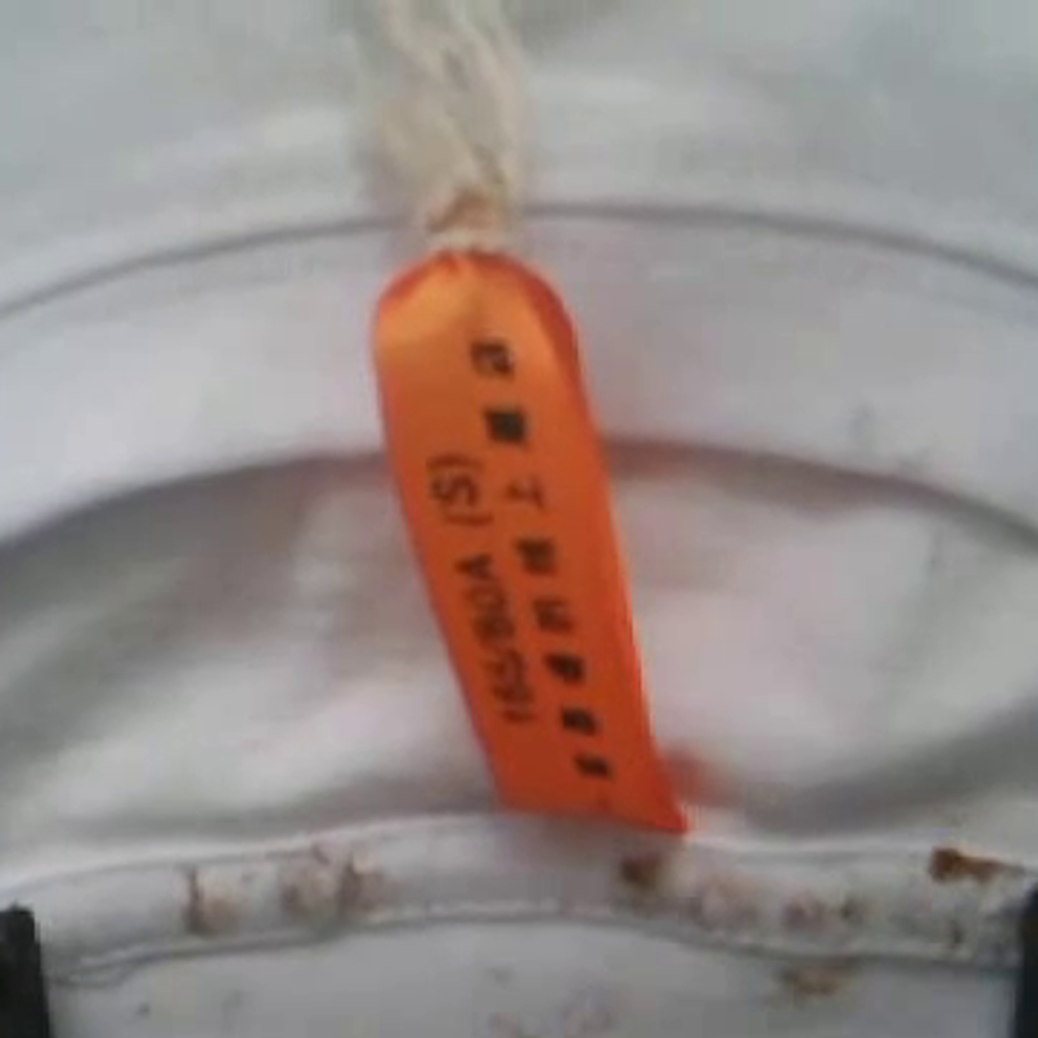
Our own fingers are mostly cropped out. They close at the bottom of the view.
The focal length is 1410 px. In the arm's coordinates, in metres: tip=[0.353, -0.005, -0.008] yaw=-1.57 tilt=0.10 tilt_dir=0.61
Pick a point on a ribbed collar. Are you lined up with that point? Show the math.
Ribbed collar: pixel (547, 993)
Where the gripper would land: (533, 974)
Gap right in the picture ≈ 0.002 m
Gap up in the picture ≈ -0.002 m
Picture right, in the arm's axes = (cos(yaw), sin(yaw)) = (cos(-1.57), sin(-1.57)) = (0.001, -1.000)
Picture up, in the arm's axes = (-sin(yaw), cos(yaw)) = (1.000, 0.001)
Move = gap right × picture right + gap up × picture up = 0.002 × (0.001, -1.000) + (-0.002) × (1.000, 0.001) = (-0.002, -0.002) m
New position = tip + move = (0.353, -0.005) + (-0.002, -0.002) = (0.351, -0.007) m
Length of the move = √((-0.002)² + (-0.002)²) = 0.003 m
Lined up (within 0.02 m)? 0.003 < 0.02, so yes
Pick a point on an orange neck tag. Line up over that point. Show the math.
Orange neck tag: pixel (519, 550)
Where the gripper would land: (533, 974)
Gap right in the picture ≈ 0.000 m
Gap up in the picture ≈ 0.041 m
Picture right, in the arm's axes = (cos(yaw), sin(yaw)) = (cos(-1.57), sin(-1.57)) = (0.001, -1.000)
Picture up, in the arm's axes = (-sin(yaw), cos(yaw)) = (1.000, 0.001)
Move = gap right × picture right + gap up × picture up = 0.000 × (0.001, -1.000) + 0.041 × (1.000, 0.001) = (0.041, 0.000) m
New position = tip + move = (0.353, -0.005) + (0.041, 0.000) = (0.394, -0.005) m
Length of the move = √(0.041² + 0.000²) = 0.041 m
Lined up to begin with (within 0.02 m)? 0.041 ≥ 0.02, so no
